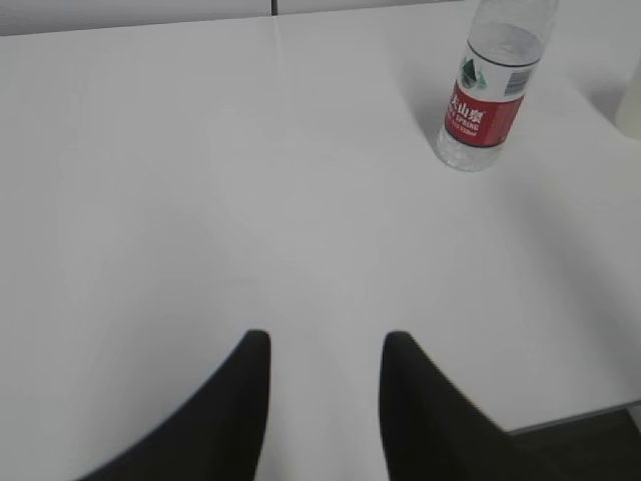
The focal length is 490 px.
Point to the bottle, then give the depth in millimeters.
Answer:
[490, 98], 411 millimeters

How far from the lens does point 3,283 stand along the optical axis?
37.9 cm

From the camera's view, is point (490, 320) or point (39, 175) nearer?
point (490, 320)

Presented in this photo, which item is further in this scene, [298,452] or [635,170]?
[635,170]

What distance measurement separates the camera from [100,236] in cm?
40.9

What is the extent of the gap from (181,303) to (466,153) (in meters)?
0.283

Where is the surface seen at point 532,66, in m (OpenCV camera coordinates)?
(0.168, -0.125, 0.393)

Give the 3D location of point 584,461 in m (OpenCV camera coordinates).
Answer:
(0.168, 0.151, 0.316)

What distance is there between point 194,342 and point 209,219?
4.48 inches

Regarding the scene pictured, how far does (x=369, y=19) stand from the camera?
65.2 centimetres

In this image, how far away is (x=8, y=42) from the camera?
1.946 ft

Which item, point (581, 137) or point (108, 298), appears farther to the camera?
point (581, 137)

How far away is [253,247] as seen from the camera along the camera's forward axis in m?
0.407

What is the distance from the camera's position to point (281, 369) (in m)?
0.340

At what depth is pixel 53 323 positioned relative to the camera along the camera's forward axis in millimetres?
358

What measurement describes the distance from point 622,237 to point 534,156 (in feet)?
0.365

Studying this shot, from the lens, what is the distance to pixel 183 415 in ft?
0.266

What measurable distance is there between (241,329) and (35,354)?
14.1cm
